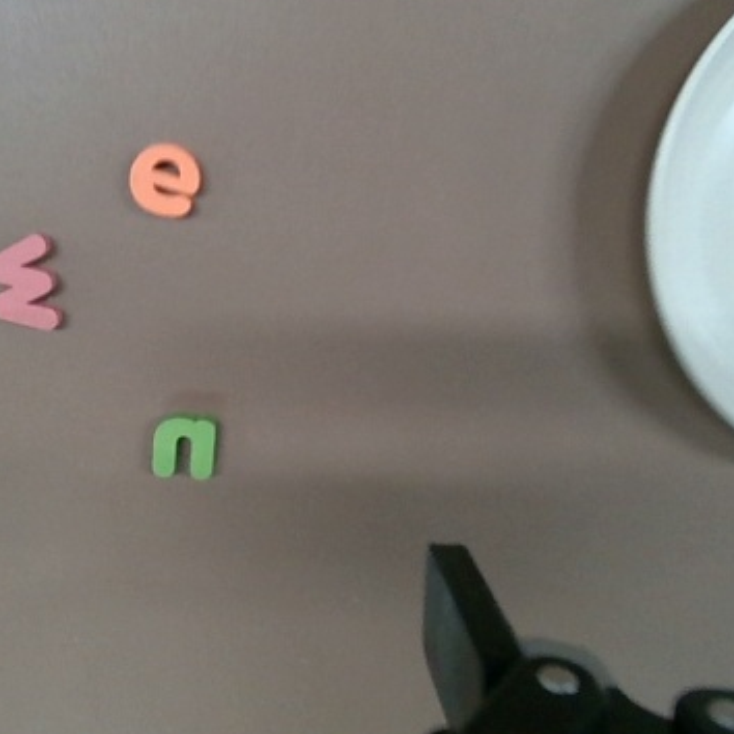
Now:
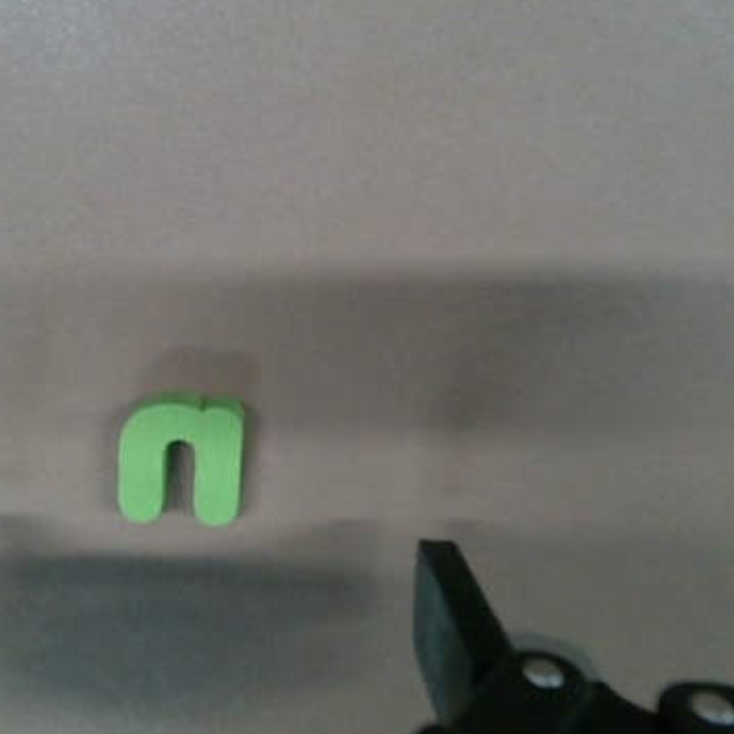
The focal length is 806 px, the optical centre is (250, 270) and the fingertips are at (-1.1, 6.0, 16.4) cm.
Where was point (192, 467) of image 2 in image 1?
[189, 450]
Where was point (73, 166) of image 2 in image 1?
[134, 300]
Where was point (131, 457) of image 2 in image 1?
[159, 444]
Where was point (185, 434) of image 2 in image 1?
[186, 433]
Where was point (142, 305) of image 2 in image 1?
[166, 368]
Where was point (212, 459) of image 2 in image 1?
[200, 446]
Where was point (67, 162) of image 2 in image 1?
[131, 298]
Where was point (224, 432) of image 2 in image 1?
[207, 432]
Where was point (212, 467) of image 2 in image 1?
[200, 450]
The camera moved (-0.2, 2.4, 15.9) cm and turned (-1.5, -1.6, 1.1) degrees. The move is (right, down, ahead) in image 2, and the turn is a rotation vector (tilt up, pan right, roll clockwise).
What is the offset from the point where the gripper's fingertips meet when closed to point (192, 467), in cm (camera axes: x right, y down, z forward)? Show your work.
Match in image 1: (189, 450)
Lens distortion: small
With the camera's turn undone = (189, 450) rotated by (1.5, 1.6, -1.1) degrees = (215, 429)
Shift in y = 429 - 467 = -38 px
Pixels from centre = 429 - 270 = 159 px
Depth = (focal length * move down - pixels from centre * move ahead) / shift = (806 * 2.4 - 159 * 15.9) / (-38) = (1934.4 - 2528.1) / (-38) = -593.7 / (-38) = 15.6 cm
Right of the camera = (x - centre x) * depth / focal length = (192 - 250) * 15.6 / 806 = -1.1 cm
Down from the camera = (y - centre y) * depth / focal length = (467 - 270) * 15.6 / 806 = 3.8 cm
From the fingertips = (right, down, depth) - fingertips = (-1.1, 3.8, 15.6) - (-1.1, 6.0, 16.4) = (0.0, -2.2, -0.8) cm
Between the fingers? no
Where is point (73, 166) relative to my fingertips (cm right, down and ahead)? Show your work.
Match in image 1: (134, 300)
Lens distortion: small
With the camera's turn undone = (134, 300) rotated by (1.5, 1.6, -1.1) degrees = (157, 281)
Shift in y = 281 - 166 = 115 px
Pixels from centre = 281 - 270 = 11 px
Depth = (focal length * move down - pixels from centre * move ahead) / shift = (806 * 2.4 - 11 * 15.9) / 115 = (1934.4 - 174.9) / 115 = 1759.5 / 115 = 15.3 cm
Right of the camera = (x - centre x) * depth / focal length = (73 - 250) * 15.3 / 806 = -3.4 cm
Down from the camera = (y - centre y) * depth / focal length = (166 - 270) * 15.3 / 806 = -2.0 cm
From the fingertips = (right, down, depth) - fingertips = (-3.4, -2.0, 15.3) - (-1.1, 6.0, 16.4) = (-2.3, -8.0, -1.1) cm
Between the fingers? no
